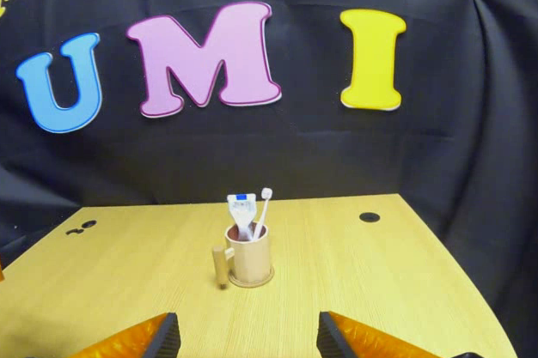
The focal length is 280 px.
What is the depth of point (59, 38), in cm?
54.1
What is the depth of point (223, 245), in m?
0.625
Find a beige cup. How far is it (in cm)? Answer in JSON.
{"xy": [244, 262], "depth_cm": 48.0}
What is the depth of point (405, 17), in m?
0.452
